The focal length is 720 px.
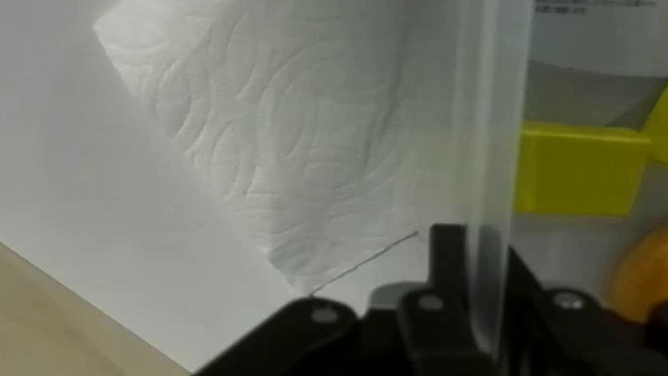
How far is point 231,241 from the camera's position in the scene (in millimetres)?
264

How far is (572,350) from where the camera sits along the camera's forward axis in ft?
0.36

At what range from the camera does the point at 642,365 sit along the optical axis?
0.331 feet

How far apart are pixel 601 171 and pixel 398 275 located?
8.1cm

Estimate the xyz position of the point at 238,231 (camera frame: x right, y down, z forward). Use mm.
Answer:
(-35, 16, 263)

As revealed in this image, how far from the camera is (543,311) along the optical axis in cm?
12.5

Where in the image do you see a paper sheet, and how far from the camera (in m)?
(292, 104), 0.245 m

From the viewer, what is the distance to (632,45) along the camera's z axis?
0.750 feet

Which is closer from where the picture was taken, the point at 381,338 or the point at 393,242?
the point at 381,338

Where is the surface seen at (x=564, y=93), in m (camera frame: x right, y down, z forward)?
(0.076, -0.031, 0.236)

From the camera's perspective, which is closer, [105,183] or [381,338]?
[381,338]

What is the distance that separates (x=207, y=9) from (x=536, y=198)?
12.2cm

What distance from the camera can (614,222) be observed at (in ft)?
0.82

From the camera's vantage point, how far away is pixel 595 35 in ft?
0.75

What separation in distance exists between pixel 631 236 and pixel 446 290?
14.9 centimetres

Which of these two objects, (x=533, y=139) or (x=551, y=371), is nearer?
(x=551, y=371)

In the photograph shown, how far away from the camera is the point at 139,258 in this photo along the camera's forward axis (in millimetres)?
264

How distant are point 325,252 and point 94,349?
0.291 feet
